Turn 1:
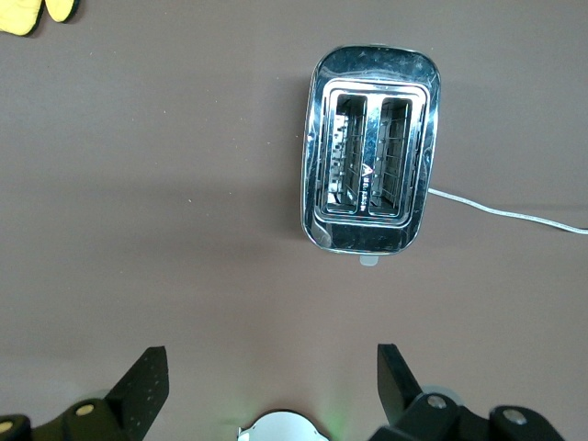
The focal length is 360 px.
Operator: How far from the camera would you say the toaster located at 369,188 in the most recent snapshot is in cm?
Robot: It's 42.8 cm away.
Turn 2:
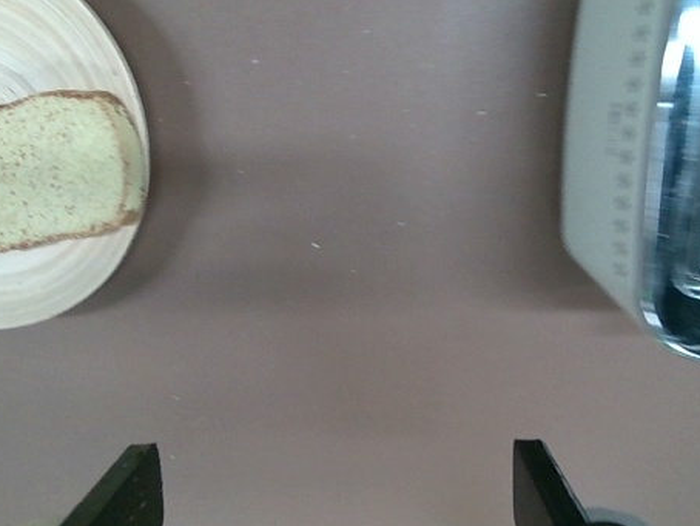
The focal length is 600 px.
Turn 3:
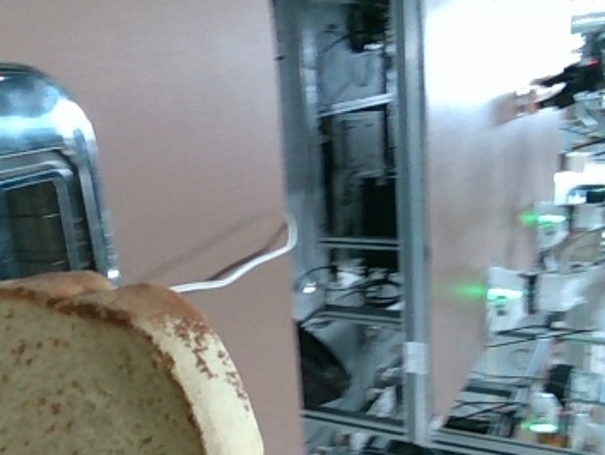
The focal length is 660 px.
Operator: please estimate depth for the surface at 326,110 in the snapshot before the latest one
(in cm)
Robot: 46.5 cm.
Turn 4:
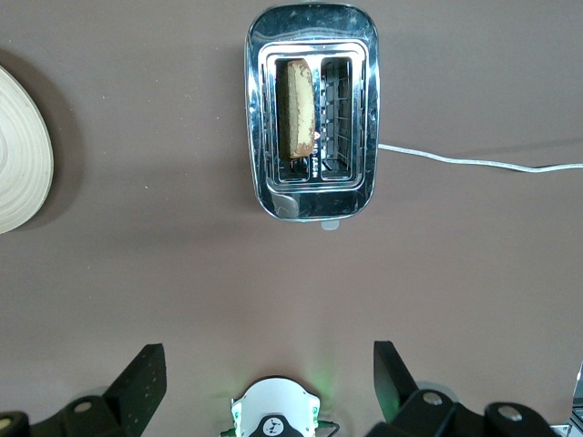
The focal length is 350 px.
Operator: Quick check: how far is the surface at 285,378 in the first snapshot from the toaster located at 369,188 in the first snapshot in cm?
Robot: Estimated: 45.9 cm.
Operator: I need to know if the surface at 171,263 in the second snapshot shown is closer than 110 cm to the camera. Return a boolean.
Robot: true
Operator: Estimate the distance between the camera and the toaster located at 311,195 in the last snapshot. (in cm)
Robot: The camera is 43.6 cm from the toaster located at 311,195 in the last snapshot.
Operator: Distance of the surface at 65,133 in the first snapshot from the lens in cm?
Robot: 60.3 cm from the camera.
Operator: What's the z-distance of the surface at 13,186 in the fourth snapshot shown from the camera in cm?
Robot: About 55.9 cm from the camera.
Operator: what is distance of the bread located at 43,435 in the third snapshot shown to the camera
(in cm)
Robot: Around 16.1 cm.
